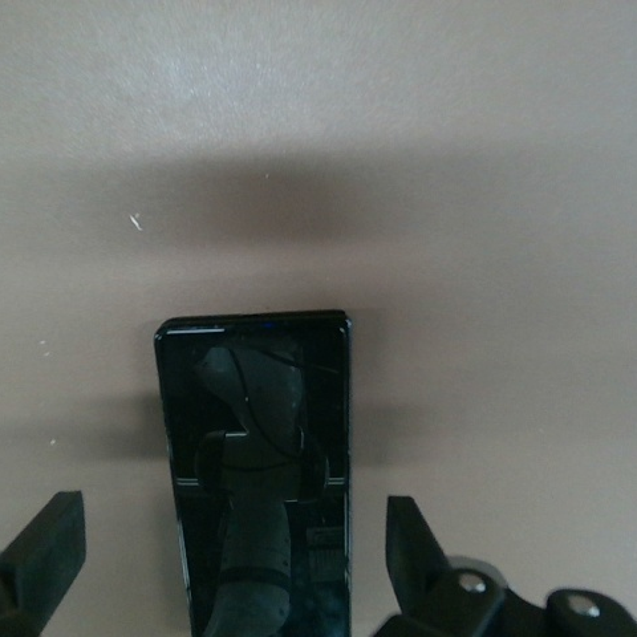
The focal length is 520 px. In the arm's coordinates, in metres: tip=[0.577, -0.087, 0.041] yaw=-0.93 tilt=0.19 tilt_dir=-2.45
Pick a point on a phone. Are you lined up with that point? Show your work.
Phone: pixel (254, 385)
Spot straight below the gripper: (244, 448)
Offset right in the picture ≈ 0.005 m
Offset up in the picture ≈ 0.026 m
Picture right, in the arm's axes = (cos(yaw), sin(yaw)) = (cos(-0.93), sin(-0.93)) = (0.598, -0.802)
Picture up, in the arm's axes = (-sin(yaw), cos(yaw)) = (0.802, 0.598)
Move = offset right * picture right + offset up * picture up = 0.005 * (0.598, -0.802) + 0.026 * (0.802, 0.598) = (0.024, 0.012) m
Target = tip + move = (0.577, -0.087) + (0.024, 0.012) = (0.601, -0.075) m
Distance to move = sqrt(0.024^2 + 0.012^2) = 0.027 m
Lined up (within 0.02 m)? 0.027 >= 0.02, so no
